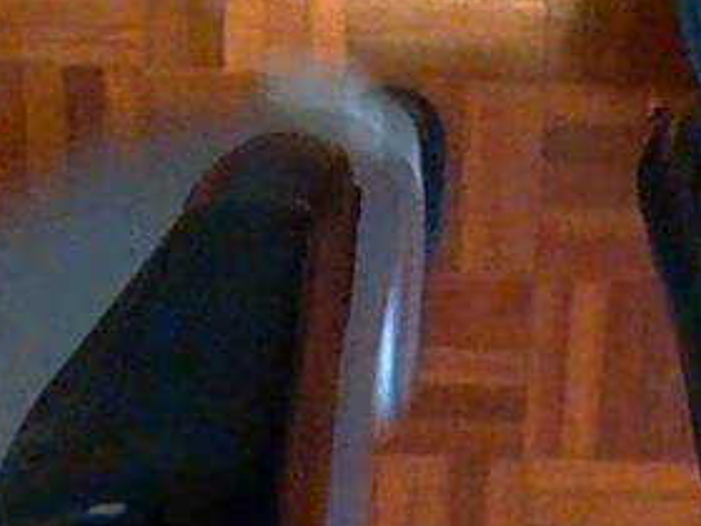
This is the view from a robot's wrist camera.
(1) what depth is pixel <236, 13> at
A) 356.1 cm
B) 199.9 cm
C) 112.2 cm
D) 63.0 cm
Solution: D
(2) Along the viewing direction, how far away is pixel <632, 36>?
A) 37.6 cm
B) 60.9 cm
C) 23.2 cm
Solution: B
(3) Between pixel <459, 209> and pixel <229, 78>, what's the distance?
A) 16.6 cm
B) 31.6 cm
Solution: A
(4) How far into the scene is pixel <229, 78>, counting from the camera?
A) 64.0 cm
B) 122.1 cm
Solution: A
(5) Estimate the distance from the camera to pixel <516, 18>.
A) 112.8 cm
B) 61.4 cm
C) 380.6 cm
D) 207.2 cm
Solution: B
(6) Could you estimate how far pixel <459, 209> is from the camera?
A) 64.8 cm
B) 105.6 cm
Solution: A
